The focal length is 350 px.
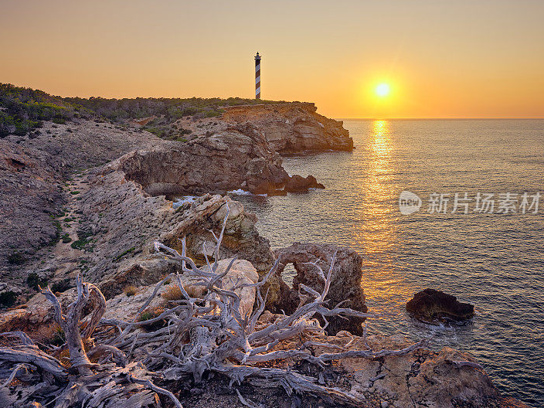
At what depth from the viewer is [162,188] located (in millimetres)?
52471

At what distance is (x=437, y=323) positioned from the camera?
2399cm

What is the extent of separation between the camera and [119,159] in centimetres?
4568

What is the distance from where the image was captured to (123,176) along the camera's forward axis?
3865cm

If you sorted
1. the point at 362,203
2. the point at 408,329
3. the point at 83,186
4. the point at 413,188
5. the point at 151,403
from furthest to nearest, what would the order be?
the point at 413,188, the point at 362,203, the point at 83,186, the point at 408,329, the point at 151,403

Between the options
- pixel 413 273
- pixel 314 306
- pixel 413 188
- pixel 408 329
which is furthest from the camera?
pixel 413 188

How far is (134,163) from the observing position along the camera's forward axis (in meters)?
47.5

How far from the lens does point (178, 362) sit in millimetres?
8000

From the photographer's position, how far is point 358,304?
2358cm

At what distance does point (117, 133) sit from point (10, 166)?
2736 centimetres

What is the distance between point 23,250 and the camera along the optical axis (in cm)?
2415

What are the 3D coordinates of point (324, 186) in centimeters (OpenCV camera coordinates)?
(940, -310, 6312)

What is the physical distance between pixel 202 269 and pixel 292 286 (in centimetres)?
1297

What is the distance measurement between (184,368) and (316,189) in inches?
2130

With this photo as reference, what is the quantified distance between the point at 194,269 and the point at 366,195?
5204 centimetres

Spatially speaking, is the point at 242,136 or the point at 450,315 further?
the point at 242,136

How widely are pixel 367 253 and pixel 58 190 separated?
107ft

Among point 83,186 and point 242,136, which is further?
point 242,136

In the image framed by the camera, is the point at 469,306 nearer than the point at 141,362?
No

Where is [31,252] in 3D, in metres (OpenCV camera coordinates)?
(-16.96, 3.40, 24.31)

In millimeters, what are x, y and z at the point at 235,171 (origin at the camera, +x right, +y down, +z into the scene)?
(-6273, -5457, 59747)

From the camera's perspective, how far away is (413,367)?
8708 mm

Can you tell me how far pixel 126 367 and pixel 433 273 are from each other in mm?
28605
